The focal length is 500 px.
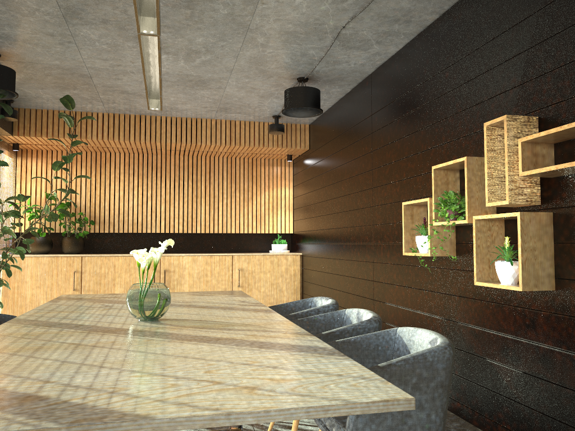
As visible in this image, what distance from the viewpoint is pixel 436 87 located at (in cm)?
454

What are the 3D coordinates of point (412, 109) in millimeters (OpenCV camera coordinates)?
(1249, -1064, 4979)

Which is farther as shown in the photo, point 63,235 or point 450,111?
point 63,235

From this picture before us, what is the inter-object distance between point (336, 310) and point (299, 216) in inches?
194

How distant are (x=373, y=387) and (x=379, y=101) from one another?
177 inches

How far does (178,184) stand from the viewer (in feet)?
30.6

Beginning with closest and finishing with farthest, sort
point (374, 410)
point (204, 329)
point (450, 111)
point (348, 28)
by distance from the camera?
point (374, 410) < point (204, 329) < point (450, 111) < point (348, 28)

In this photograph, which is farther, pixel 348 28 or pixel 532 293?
pixel 348 28

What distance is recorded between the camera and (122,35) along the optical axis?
16.1 feet

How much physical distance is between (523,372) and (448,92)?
2349 mm

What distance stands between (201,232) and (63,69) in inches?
158

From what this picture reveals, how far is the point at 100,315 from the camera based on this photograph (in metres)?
3.57

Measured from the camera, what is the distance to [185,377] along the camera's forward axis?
1891 millimetres

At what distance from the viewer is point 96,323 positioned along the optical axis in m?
3.19

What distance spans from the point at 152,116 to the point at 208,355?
6382 mm

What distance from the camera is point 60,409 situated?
1.53 m

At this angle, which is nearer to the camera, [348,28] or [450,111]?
[450,111]

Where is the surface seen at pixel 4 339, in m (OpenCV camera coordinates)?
(-1.52, 0.66, 2.67)

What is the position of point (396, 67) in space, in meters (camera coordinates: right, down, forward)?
(1.17, -1.59, 5.35)

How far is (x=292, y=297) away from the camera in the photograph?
8889 mm

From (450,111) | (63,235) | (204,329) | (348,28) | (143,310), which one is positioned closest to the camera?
(204,329)

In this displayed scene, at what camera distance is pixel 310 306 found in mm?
4775

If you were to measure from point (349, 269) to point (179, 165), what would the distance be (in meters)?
4.10
